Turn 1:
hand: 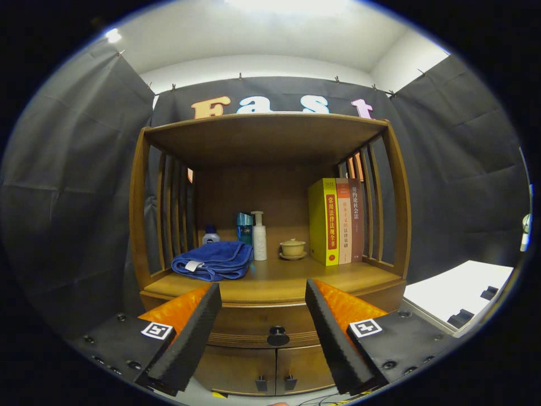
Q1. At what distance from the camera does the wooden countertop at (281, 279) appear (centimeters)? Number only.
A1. 39.5

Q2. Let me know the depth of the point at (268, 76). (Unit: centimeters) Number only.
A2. 133.2

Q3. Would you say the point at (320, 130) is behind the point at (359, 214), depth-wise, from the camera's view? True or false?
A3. false

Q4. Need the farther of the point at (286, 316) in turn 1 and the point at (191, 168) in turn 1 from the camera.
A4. point at (191, 168) in turn 1

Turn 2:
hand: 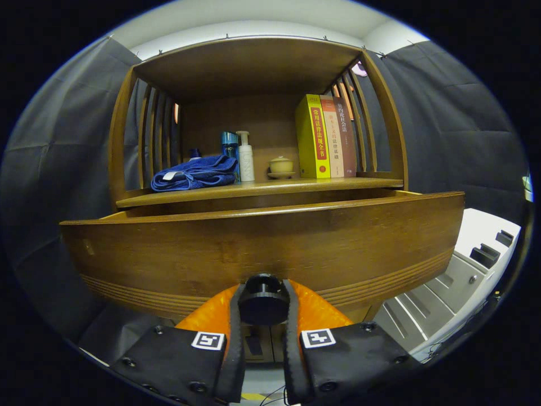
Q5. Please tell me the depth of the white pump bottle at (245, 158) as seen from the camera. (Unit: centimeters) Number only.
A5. 57.2

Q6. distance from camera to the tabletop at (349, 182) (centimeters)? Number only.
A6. 27.9

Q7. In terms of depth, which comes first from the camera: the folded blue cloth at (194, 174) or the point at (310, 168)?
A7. folded blue cloth at (194, 174)

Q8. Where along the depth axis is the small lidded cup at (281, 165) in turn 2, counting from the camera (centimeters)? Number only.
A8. 54.9

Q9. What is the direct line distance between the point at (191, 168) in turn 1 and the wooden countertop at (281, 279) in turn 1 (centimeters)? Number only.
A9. 55.7

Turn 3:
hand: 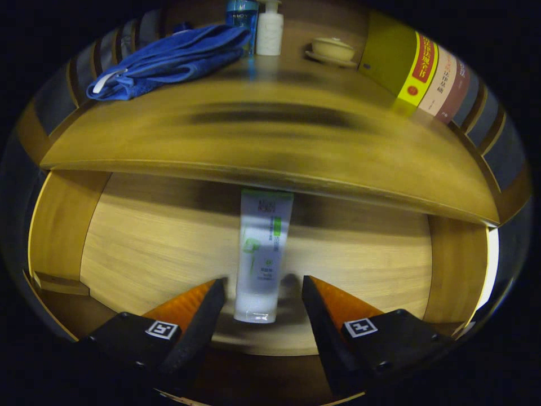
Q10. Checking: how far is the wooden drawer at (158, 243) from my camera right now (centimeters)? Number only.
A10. 16.4

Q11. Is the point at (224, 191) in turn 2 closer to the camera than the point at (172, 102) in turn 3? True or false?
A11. false

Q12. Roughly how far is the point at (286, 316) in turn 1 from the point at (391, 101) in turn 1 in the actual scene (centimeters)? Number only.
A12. 215.8

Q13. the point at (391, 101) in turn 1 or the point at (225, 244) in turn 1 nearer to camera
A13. point at (225, 244) in turn 1

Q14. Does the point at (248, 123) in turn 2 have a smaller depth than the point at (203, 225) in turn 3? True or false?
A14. false

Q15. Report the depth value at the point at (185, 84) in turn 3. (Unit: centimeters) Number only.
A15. 12.8

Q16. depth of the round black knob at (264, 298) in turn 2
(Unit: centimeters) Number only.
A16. 10.3

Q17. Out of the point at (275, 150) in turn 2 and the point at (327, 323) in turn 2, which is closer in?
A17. point at (327, 323) in turn 2

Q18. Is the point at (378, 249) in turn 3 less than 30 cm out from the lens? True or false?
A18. true

